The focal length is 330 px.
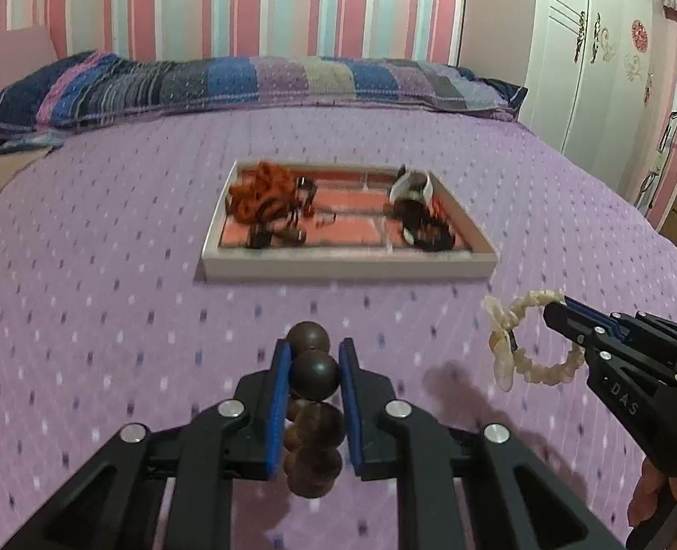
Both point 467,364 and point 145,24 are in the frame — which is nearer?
point 467,364

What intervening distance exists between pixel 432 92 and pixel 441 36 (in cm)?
75.7

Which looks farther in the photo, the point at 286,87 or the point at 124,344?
the point at 286,87

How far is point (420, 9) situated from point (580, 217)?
1.495m

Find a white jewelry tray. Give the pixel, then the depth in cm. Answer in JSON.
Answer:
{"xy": [344, 267], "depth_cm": 32.8}

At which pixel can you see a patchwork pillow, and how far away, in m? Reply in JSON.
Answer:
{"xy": [233, 85], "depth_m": 0.861}

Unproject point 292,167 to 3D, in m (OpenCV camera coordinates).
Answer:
(-0.071, -0.170, 0.491)

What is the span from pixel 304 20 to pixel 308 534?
1785 mm

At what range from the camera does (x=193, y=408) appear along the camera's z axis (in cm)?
21.1

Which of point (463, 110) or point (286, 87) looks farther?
point (463, 110)

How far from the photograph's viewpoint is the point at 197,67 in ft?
3.035

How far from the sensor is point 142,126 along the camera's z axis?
749 millimetres

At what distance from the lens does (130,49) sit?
3.519ft

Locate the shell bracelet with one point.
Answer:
[536, 375]

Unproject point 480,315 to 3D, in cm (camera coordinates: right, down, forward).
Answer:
(15.2, 4.4, 32.2)

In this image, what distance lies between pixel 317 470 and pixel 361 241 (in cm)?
31.6

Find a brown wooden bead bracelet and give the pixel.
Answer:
(312, 375)

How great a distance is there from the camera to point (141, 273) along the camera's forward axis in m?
0.314

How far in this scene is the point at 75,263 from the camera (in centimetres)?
30.9

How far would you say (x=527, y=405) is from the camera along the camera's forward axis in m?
0.236

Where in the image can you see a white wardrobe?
(592,48)

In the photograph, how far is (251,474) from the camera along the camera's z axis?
62mm
